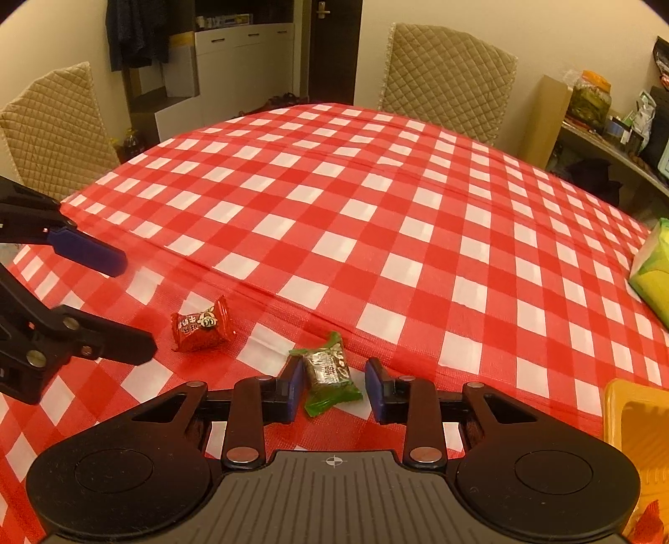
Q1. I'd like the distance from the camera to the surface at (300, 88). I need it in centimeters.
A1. 263.9 centimeters

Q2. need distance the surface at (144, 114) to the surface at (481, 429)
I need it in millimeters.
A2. 2270 millimeters

